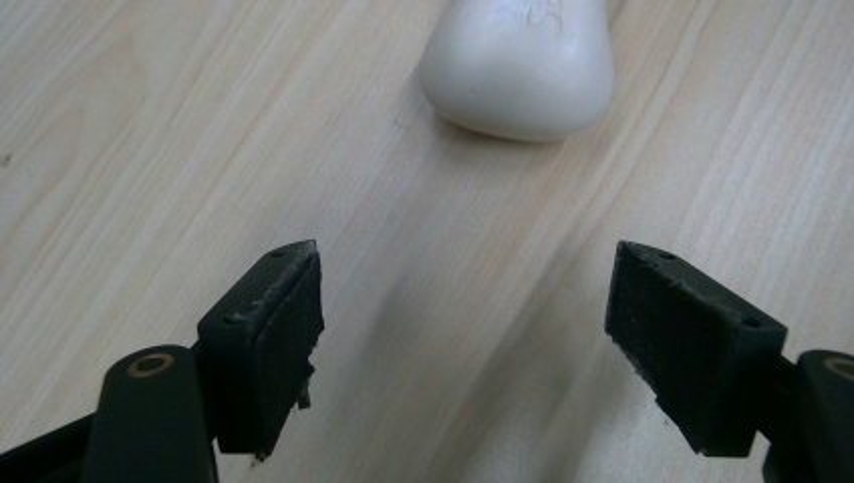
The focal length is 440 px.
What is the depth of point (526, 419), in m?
0.12
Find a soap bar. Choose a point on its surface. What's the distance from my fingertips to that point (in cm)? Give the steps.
Where the fingertips would meet: at (464, 270), depth ~ 11.4 cm
Soap bar: at (518, 67), depth ~ 10.6 cm
Ahead = object depth - fingertip depth = 10.6 - 11.4 = -0.8 cm
Right of the fingertips ~ 1.3 cm
Down from the fingertips ~ -5.0 cm
Distance = sqrt(ahead**2 + right**2 + down**2) = sqrt((-0.8)**2 + 1.3**2 + (-5.0)**2) = 5.2 cm
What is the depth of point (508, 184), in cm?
13.2
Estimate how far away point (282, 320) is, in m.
0.08
